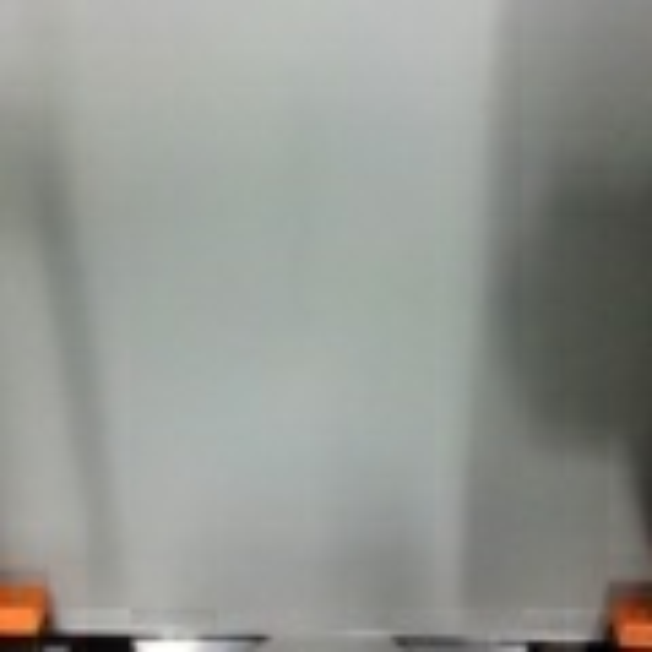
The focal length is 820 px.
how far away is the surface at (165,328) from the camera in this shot About 33.3 centimeters
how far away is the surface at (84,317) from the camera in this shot About 33.2 centimeters
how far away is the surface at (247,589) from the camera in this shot About 38.2 centimeters
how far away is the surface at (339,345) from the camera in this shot About 33.5 centimeters
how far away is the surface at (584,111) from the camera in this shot About 29.7 centimeters
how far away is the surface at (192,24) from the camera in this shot About 29.0 centimeters
